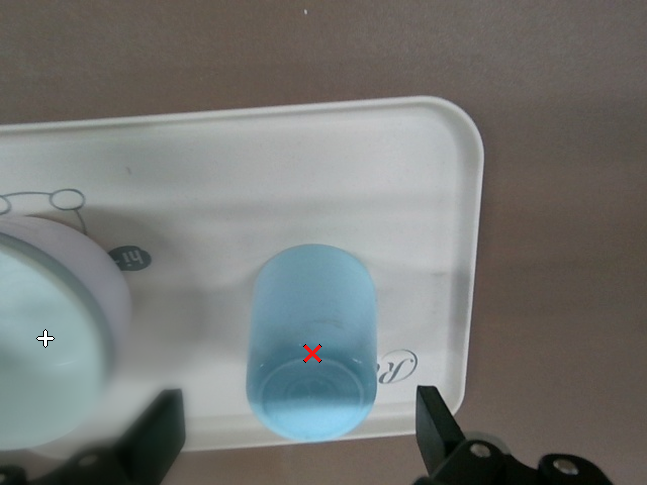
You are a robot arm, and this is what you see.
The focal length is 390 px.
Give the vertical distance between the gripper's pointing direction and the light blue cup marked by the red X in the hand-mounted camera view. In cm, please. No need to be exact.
On the wrist cam picture, the light blue cup marked by the red X is away from where the fingers aim, vertically, by 2cm up.
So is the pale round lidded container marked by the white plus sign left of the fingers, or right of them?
The lateral correction needed for the pale round lidded container marked by the white plus sign is to the left.
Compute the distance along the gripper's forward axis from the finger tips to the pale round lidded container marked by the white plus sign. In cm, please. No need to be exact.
The forward distance from the fingertips along the gripper's pointing direction to the pale round lidded container marked by the white plus sign is 6cm.
